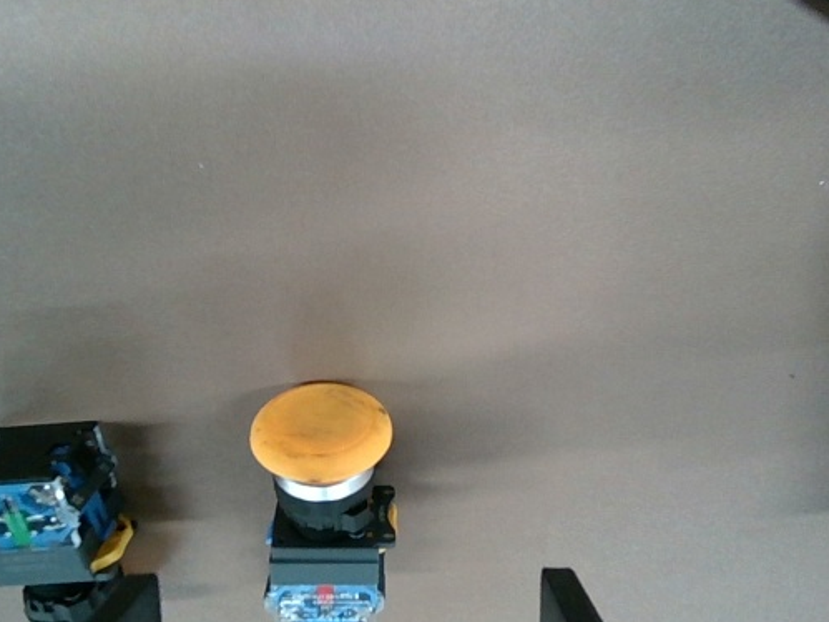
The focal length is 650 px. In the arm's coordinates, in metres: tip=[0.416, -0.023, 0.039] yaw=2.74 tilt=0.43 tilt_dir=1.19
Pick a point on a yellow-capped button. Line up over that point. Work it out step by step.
Yellow-capped button: at (323, 501)
Where the gripper would land: (357, 526)
Error right in the image: about -0.010 m
Error up in the image: about 0.010 m
Image right, in the arm's axes = (cos(yaw), sin(yaw)) = (cos(2.74), sin(2.74)) = (-0.920, 0.391)
Image up, in the arm's axes = (-sin(yaw), cos(yaw)) = (-0.391, -0.920)
Move = error right * image right + error up * image up = -0.010 * (-0.920, 0.391) + 0.010 * (-0.391, -0.920) = (0.005, -0.013) m
New position = tip + move = (0.416, -0.023) + (0.005, -0.013) = (0.421, -0.036) m
Length of the move = sqrt(0.005^2 + (-0.013)^2) = 0.014 m
Lined up to begin with (within 0.02 m)? 0.014 < 0.02, so yes
